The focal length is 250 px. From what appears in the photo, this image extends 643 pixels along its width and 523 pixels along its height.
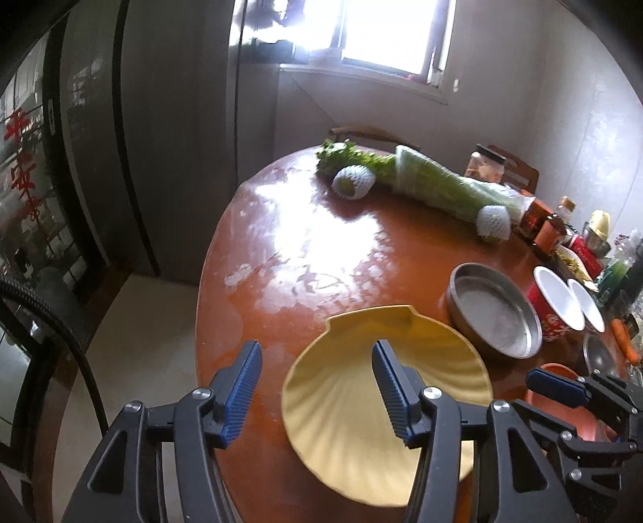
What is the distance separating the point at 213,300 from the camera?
0.20m

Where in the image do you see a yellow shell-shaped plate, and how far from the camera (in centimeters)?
[361, 381], 16.3 centimeters

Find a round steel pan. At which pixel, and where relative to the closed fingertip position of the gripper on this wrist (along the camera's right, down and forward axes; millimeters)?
(494, 310), offset (208, 1, 108)

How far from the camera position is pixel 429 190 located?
0.37 m

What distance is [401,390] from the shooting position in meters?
0.08

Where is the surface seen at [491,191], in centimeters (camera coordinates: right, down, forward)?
(32.7, -16.9, 36.2)

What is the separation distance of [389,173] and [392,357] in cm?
35.4

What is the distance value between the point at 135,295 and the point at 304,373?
1292mm

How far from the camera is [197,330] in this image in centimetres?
17.9

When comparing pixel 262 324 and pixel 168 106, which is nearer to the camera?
pixel 262 324

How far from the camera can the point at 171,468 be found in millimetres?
533

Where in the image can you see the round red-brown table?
[321, 241]

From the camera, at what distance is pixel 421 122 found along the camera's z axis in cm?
107.2

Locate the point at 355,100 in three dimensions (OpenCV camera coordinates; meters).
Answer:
(0.189, -0.943, 1.033)

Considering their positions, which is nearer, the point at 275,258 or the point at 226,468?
the point at 226,468

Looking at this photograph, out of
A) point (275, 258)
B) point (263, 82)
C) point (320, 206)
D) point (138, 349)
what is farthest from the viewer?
point (138, 349)

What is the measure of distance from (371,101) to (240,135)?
76.0 centimetres

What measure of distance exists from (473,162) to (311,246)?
1.739 feet

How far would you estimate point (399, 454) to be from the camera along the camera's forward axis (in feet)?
0.41

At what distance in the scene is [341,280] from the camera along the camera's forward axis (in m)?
0.24
